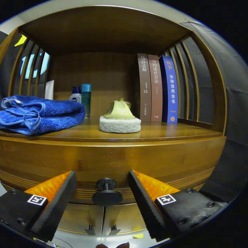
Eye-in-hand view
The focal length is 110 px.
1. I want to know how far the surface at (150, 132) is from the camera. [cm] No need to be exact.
Around 19 cm
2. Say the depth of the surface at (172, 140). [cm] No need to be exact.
Around 16 cm
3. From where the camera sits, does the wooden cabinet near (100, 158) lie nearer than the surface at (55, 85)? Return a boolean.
True
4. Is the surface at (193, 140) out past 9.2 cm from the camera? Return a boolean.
True
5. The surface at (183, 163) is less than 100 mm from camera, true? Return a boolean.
False
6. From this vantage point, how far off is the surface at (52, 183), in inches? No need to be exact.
Around 3 in
